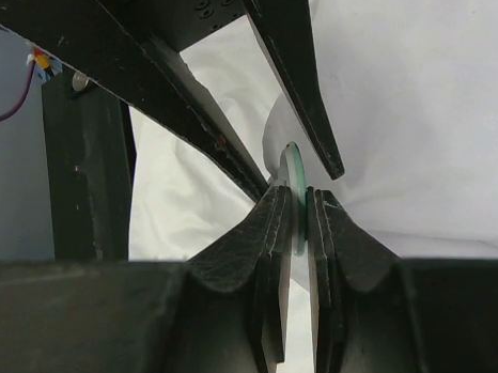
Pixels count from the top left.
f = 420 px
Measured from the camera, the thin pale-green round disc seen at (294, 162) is fifteen centimetres away.
